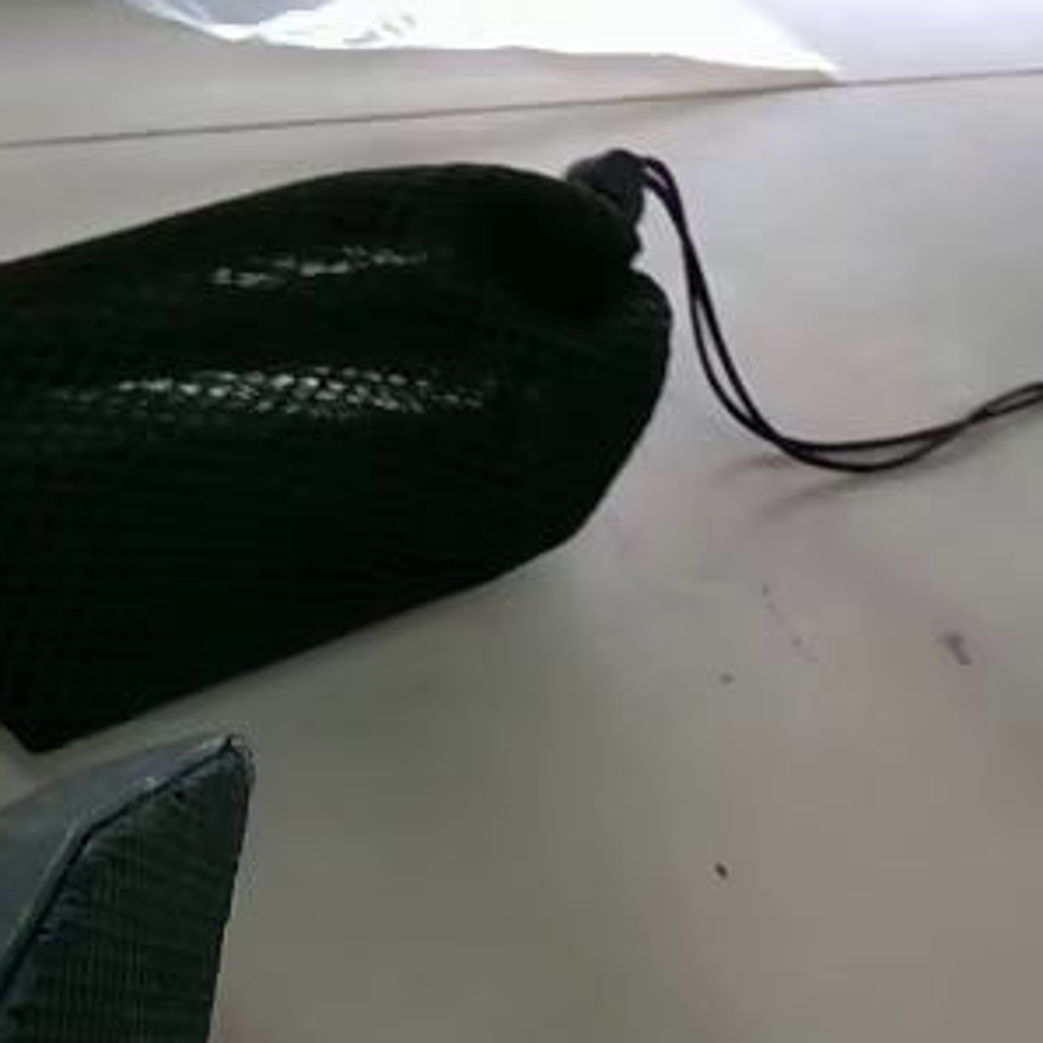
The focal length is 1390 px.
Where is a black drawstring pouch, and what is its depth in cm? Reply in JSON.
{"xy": [211, 439], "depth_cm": 19.6}
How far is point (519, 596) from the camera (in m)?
0.240
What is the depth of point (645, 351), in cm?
22.8
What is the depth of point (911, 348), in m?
0.331
